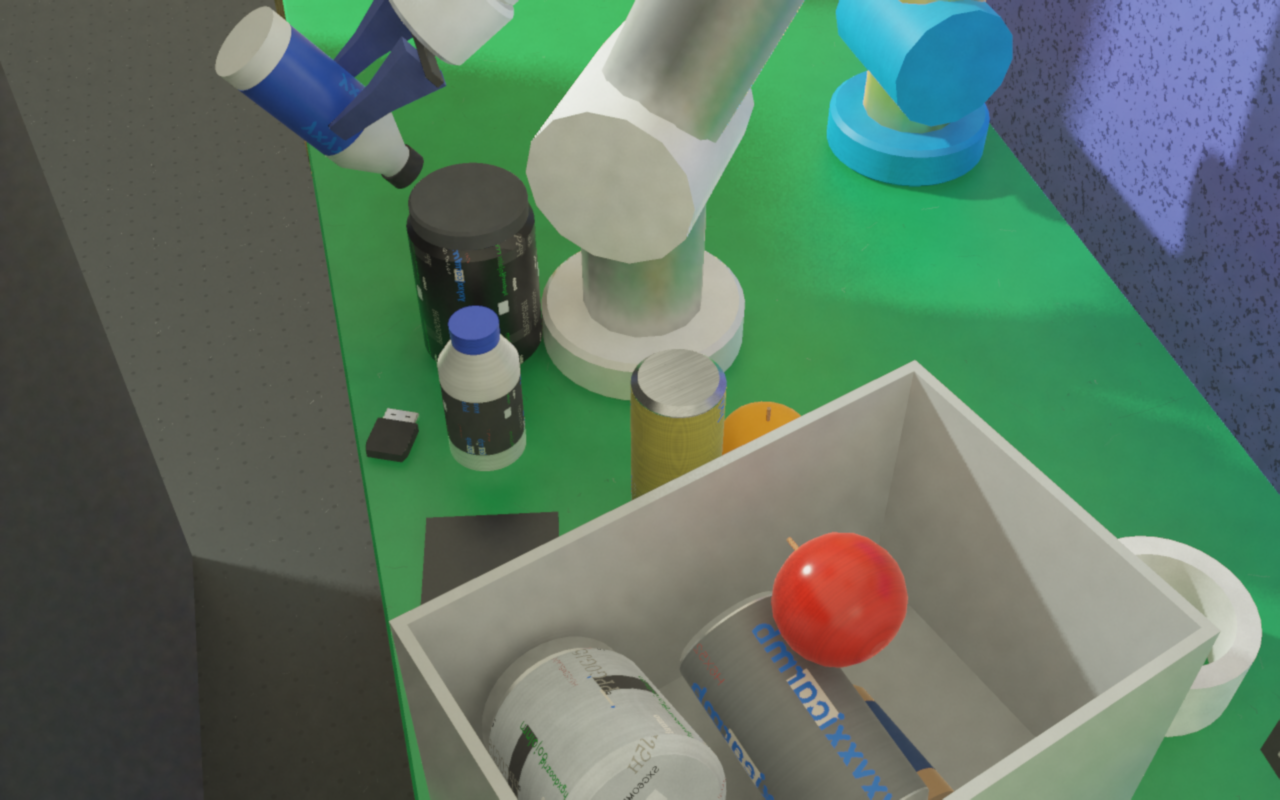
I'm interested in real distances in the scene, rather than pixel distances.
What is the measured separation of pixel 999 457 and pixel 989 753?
17.6cm

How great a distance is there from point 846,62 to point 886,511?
1.874 feet

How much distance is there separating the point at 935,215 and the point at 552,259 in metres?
0.30

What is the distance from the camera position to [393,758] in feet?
5.60

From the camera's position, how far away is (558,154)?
801 millimetres

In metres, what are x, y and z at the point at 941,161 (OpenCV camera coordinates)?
(0.238, -0.188, 1.065)

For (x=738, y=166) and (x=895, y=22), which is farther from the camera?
(x=738, y=166)

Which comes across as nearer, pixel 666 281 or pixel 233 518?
pixel 666 281

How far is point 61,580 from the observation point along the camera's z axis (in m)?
1.21

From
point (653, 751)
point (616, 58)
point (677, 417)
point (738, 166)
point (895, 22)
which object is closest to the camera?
point (653, 751)

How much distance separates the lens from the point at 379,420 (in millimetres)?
894

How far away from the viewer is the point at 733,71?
2.466 ft

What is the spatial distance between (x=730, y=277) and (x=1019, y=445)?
9.00 inches

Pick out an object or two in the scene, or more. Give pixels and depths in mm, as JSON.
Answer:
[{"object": "jar", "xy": [475, 253], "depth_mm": 855}, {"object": "plug", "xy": [393, 435], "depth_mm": 885}]

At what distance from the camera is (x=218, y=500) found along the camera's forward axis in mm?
2002

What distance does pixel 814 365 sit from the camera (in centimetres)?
94.2

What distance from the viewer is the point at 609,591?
0.66 meters

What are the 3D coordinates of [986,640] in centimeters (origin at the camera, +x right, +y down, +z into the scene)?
(19.0, 13.2, 74.0)
